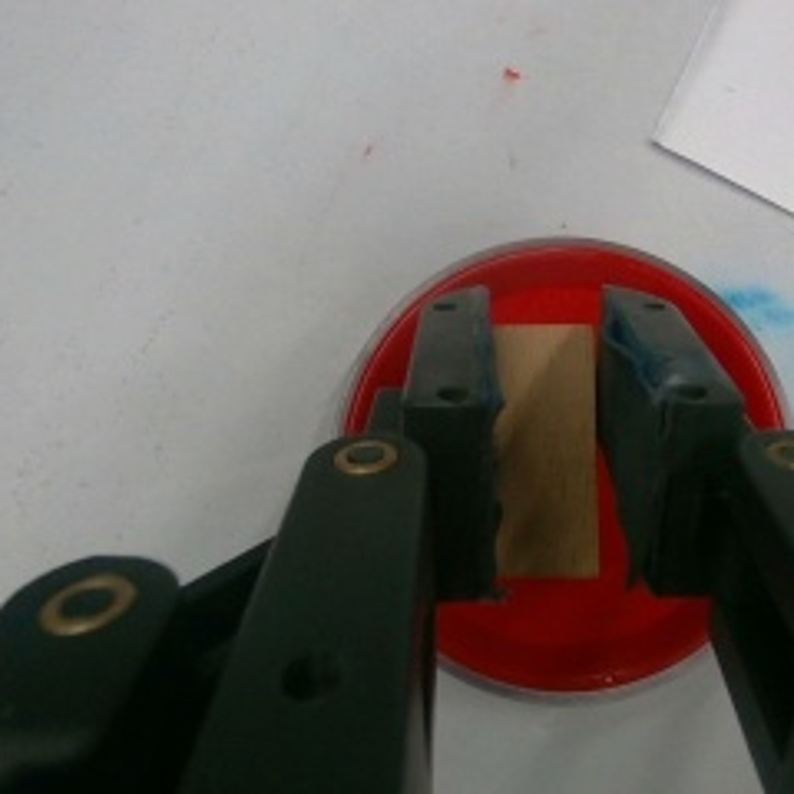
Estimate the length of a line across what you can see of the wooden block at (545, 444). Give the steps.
Physical span ~ 3.5 cm
Edges: (544, 325), (548, 573)
Apparent span = sqrt((548 - 544)**2 + (573 - 325)**2) = 248 px
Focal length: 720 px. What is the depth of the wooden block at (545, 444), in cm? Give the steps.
Distance = focal length * physical span / apparent span = 720 * 3.5 / 248 = 10.2 cm
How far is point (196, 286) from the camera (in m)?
0.144
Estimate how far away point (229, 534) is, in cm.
13.5
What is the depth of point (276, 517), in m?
0.136
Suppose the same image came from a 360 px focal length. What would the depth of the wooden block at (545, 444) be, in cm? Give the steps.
Distance = focal length * physical span / apparent span = 360 * 3.5 / 248 = 5.1 cm
